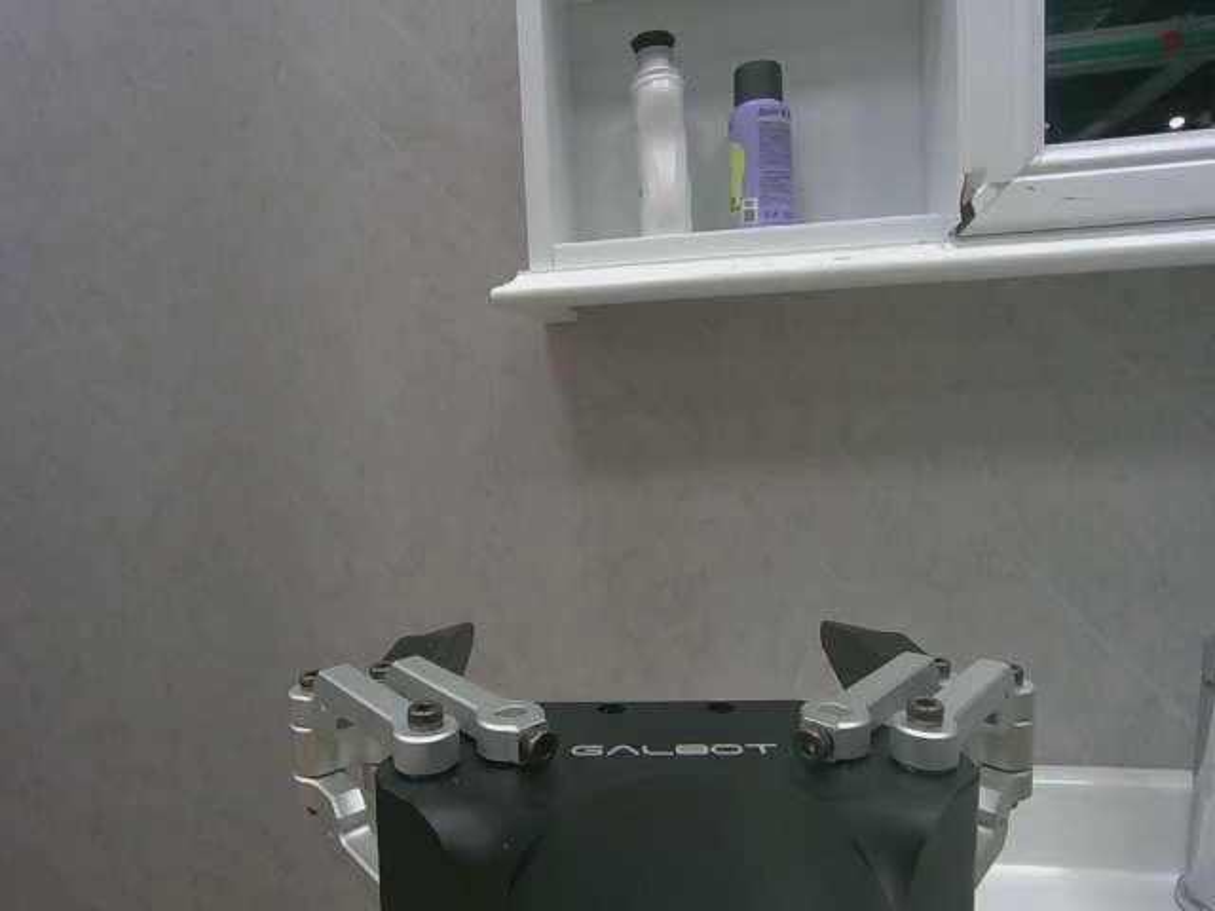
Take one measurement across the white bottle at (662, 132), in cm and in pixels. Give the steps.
True span ≈ 3.3 cm
Edges: (636, 135), (685, 131)
Apparent span = √((685 − 636)² + (135 − 131)²) = 49 px
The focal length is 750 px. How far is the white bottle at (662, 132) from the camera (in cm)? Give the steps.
Depth = focal length × true span ÷ apparent span = 750 × 3.3 ÷ 49 = 50.5 cm
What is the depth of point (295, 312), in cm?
62.8
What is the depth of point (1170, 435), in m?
0.524
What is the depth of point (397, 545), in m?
0.633
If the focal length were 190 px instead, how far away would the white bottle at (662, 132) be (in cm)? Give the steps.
Depth = focal length × true span ÷ apparent span = 190 × 3.3 ÷ 49 = 12.8 cm
